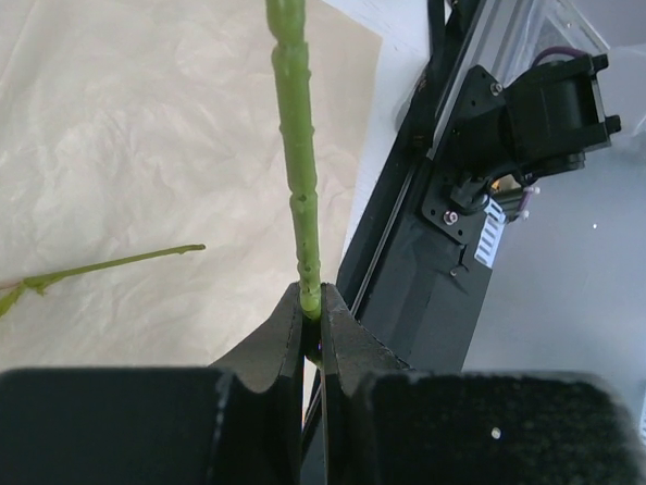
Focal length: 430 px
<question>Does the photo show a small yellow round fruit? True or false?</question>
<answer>False.</answer>
<question>Find a green sprig. Give the pixel, then the depth in centimeters.</question>
<answer>(88, 268), 27.6 centimeters</answer>
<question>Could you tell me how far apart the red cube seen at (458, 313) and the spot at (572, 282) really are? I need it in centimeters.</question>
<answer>There isn't a red cube in this view.</answer>
